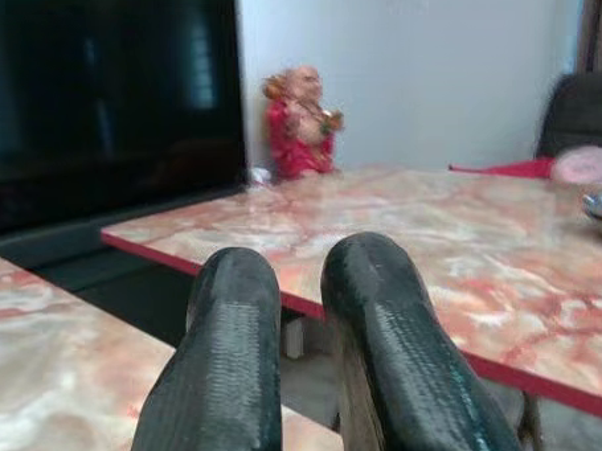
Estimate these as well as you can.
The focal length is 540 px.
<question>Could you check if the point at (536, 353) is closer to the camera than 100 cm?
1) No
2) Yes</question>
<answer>2</answer>
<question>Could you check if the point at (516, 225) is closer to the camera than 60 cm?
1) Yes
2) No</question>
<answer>2</answer>
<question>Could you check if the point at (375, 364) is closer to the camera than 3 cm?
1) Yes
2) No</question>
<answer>2</answer>
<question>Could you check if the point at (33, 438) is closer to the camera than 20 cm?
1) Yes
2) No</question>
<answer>2</answer>
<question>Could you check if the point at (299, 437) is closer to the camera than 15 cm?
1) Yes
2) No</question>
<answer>2</answer>
